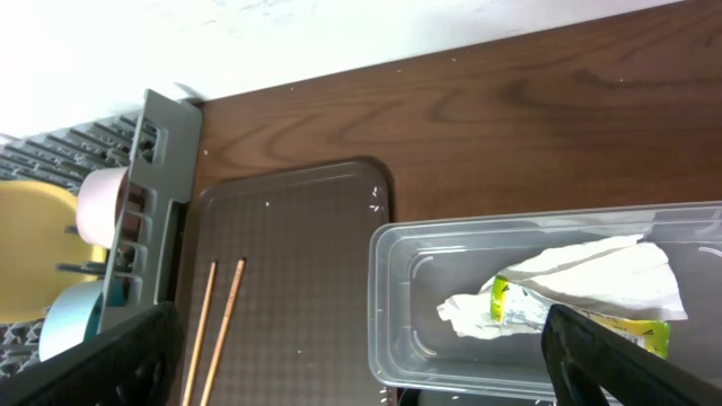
Relative to the gripper, how far over to the left or right is the chopstick at (x=241, y=261)?
Answer: Left by 15.5cm.
Let me know the depth of the chopstick at (x=241, y=261).
Answer: Around 48.3cm.
